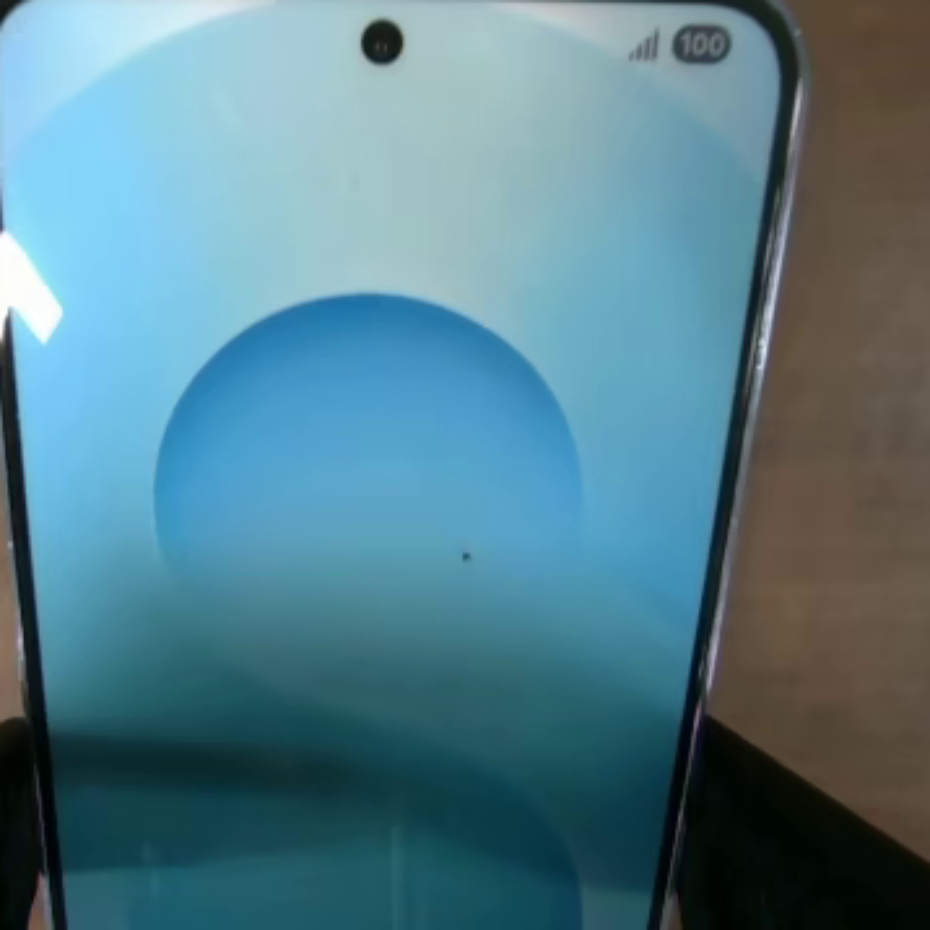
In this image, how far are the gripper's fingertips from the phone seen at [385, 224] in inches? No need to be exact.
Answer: roughly 2in
